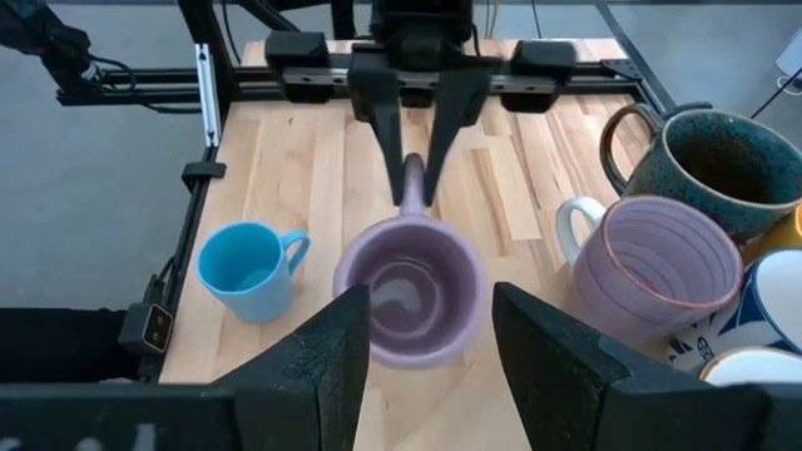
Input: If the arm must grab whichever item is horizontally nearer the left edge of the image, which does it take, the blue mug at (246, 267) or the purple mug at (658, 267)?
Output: the blue mug
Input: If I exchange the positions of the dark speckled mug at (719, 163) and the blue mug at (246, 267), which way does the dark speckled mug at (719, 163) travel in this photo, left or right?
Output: left
